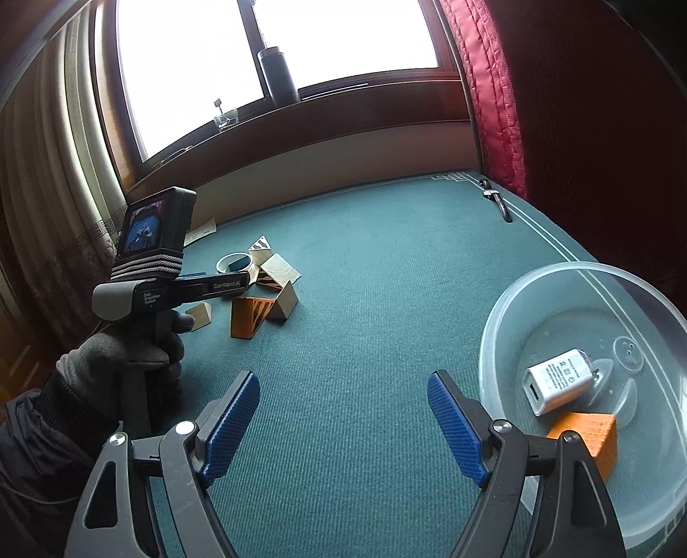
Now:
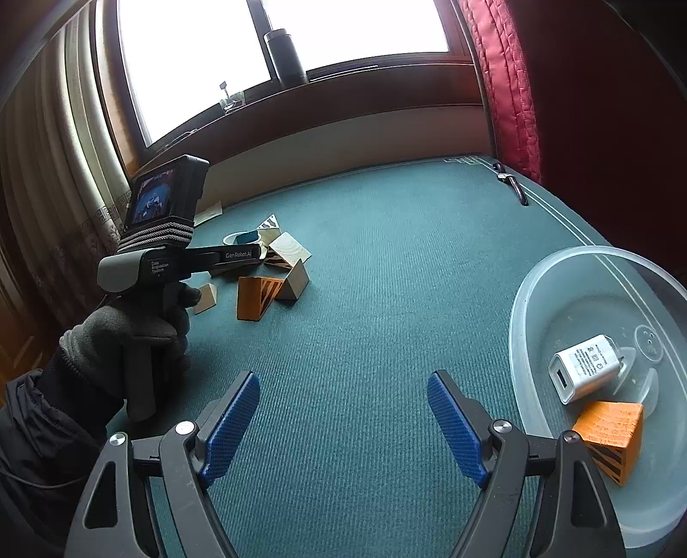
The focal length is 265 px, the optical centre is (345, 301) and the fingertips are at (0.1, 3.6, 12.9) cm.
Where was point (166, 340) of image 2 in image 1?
[159, 364]
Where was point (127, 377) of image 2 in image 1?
[123, 400]
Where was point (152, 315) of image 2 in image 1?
[145, 342]
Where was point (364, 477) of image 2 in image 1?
[347, 482]
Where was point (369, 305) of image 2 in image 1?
[354, 324]
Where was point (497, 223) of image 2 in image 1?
[480, 241]
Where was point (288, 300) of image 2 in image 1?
[278, 319]
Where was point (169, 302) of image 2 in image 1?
[162, 330]
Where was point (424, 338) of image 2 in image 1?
[403, 355]
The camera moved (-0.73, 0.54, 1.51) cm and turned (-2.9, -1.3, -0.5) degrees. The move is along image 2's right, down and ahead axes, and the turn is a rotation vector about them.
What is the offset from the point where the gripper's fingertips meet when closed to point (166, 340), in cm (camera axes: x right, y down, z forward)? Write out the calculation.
Match in image 1: (159, 364)
Lens distortion: too large to triangulate
Depth by eye ≈ 17.0 cm
Right of the camera ≈ -13.9 cm
Down from the camera ≈ 3.0 cm
From the fingertips = (right, down, depth) − fingertips = (-13.9, 3.0, 17.0) − (0.1, 3.6, 12.9) = (-14.0, -0.6, 4.1) cm
Is that point where the fingertips would close? no
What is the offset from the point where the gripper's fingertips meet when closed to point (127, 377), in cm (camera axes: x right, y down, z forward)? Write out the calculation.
Match in image 1: (123, 400)
Lens distortion: too large to triangulate
Depth by eye ≈ 14.2 cm
Right of the camera ≈ -16.3 cm
Down from the camera ≈ 5.7 cm
From the fingertips = (right, down, depth) − fingertips = (-16.3, 5.7, 14.2) − (0.1, 3.6, 12.9) = (-16.4, 2.1, 1.3) cm
Is that point where the fingertips would close? no
